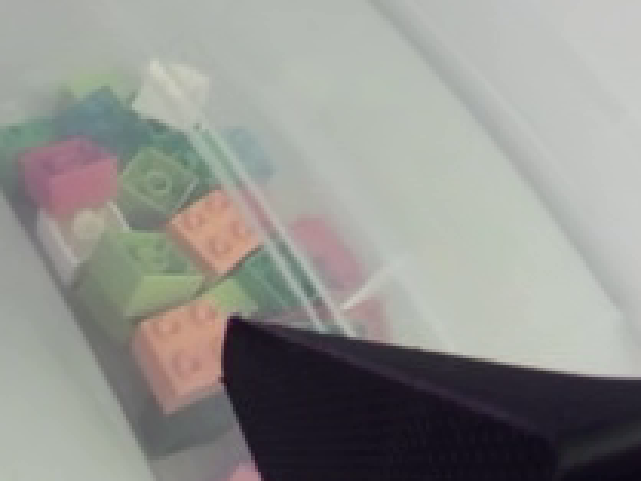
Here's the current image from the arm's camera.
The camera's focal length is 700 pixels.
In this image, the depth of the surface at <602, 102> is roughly 10.3 in.
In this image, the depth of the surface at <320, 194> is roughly 5.3 in.
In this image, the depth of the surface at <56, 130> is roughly 9.4 in.
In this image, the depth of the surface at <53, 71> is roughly 8.8 in.
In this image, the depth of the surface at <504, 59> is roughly 11.2 in.
